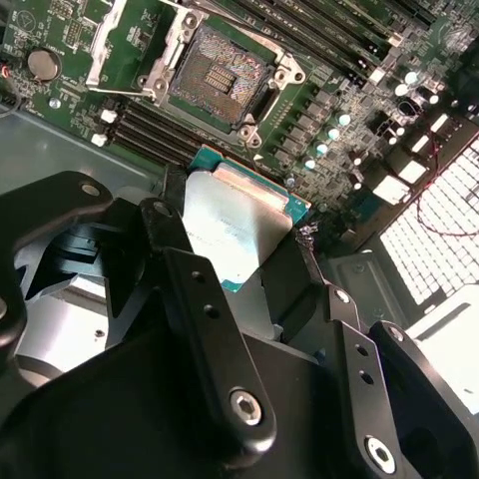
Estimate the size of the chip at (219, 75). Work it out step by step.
Real span ≈ 5.8 cm
Edge pixels: (183, 57), (257, 95)
Apparent span = √((257 − 183)² + (95 − 57)²) = 83 px
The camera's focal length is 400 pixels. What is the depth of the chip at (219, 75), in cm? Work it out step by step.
Distance = focal length × real span / apparent span = 400 × 5.8 / 83 = 28.0 cm
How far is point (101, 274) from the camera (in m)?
0.113
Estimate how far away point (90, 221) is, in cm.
10.1
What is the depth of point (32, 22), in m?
0.261
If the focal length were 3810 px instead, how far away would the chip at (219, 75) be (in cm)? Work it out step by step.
Distance = focal length × real span / apparent span = 3810 × 5.8 / 83 = 266.2 cm
